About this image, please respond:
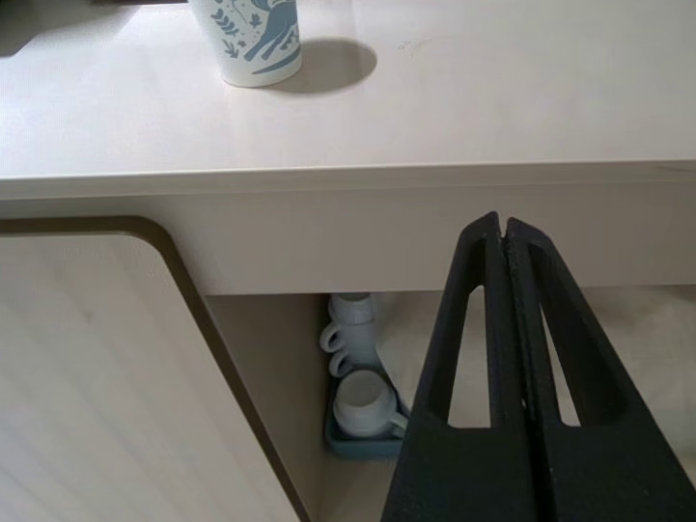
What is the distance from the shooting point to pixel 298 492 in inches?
25.45

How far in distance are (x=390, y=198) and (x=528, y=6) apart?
215 mm

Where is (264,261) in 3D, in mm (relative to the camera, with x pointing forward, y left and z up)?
(404, 50, 1)

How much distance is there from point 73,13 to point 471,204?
37.6 centimetres

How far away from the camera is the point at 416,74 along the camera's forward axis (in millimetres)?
396

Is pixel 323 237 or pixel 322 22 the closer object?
pixel 323 237

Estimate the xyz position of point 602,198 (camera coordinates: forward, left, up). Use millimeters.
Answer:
(326, -140, 35)

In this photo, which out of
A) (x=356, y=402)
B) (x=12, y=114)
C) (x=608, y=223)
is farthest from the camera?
(x=356, y=402)

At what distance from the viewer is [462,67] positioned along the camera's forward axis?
0.397 m

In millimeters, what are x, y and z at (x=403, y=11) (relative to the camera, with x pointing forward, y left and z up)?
(467, -42, 187)

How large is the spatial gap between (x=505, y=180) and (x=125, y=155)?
213mm

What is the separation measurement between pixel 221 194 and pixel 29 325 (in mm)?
190

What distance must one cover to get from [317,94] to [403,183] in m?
0.097

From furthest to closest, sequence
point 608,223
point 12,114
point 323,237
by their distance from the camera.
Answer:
point 12,114, point 323,237, point 608,223

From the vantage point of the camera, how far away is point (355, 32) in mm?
449

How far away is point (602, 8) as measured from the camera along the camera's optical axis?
1.423 ft

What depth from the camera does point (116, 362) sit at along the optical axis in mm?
480

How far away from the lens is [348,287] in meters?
0.413

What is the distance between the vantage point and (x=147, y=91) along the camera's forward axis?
42.5 centimetres

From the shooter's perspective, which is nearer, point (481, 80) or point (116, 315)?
point (481, 80)

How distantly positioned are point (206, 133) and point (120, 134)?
5.3 cm

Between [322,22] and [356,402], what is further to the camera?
[356,402]

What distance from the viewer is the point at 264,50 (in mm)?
391
